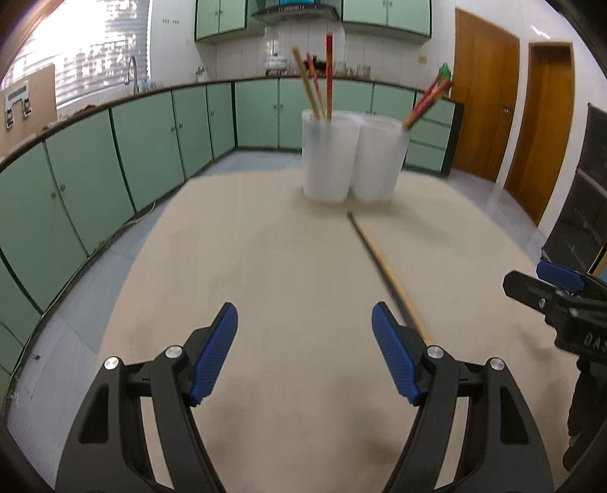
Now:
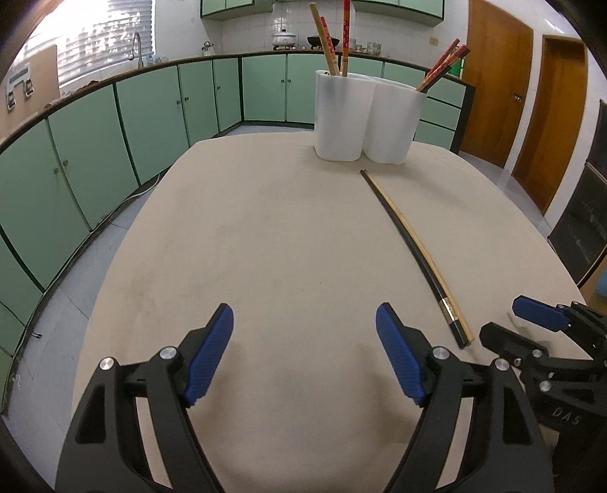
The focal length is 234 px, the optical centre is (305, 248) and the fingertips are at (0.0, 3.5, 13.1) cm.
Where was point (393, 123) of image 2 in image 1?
[378, 163]
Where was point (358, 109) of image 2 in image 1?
[343, 152]
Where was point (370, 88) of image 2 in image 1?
[354, 131]
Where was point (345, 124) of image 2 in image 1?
[331, 167]
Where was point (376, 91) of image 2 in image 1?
[361, 133]
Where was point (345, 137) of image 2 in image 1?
[331, 178]
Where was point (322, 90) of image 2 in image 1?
[308, 136]
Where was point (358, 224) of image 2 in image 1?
[342, 274]
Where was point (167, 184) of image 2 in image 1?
[162, 230]
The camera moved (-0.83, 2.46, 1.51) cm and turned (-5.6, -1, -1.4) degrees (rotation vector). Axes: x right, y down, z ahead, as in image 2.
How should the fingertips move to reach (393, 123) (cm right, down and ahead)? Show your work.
In image 1: (378, 163)
Lens distortion: too large to triangulate
Depth ≈ 26.2 cm
Right of the camera ≈ 11.7 cm
Down from the camera ≈ -16.6 cm
From the fingertips = (right, down, depth) - fingertips = (11.7, -16.6, 26.2) - (0.0, 3.5, 13.1) = (11.7, -20.1, 13.1) cm
Would the fingertips close on that exact spot? no
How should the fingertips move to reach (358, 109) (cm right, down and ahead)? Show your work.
In image 1: (343, 152)
Lens distortion: too large to triangulate
Depth ≈ 24.5 cm
Right of the camera ≈ 6.5 cm
Down from the camera ≈ -17.1 cm
From the fingertips = (right, down, depth) - fingertips = (6.5, -17.1, 24.5) - (0.0, 3.5, 13.1) = (6.5, -20.6, 11.4) cm
Would the fingertips close on that exact spot? no
